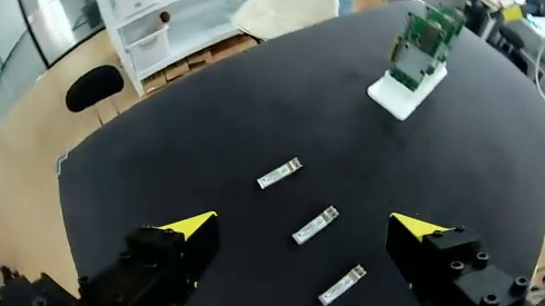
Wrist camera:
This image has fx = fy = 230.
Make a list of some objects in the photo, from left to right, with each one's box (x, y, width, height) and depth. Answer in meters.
- white plastic bin: [127, 24, 42, 48], 1.169 m
- white metal shelf: [136, 23, 104, 57], 1.353 m
- silver transceiver module: [257, 158, 46, 31], 0.286 m
- white plastic stand: [367, 66, 80, 54], 0.369 m

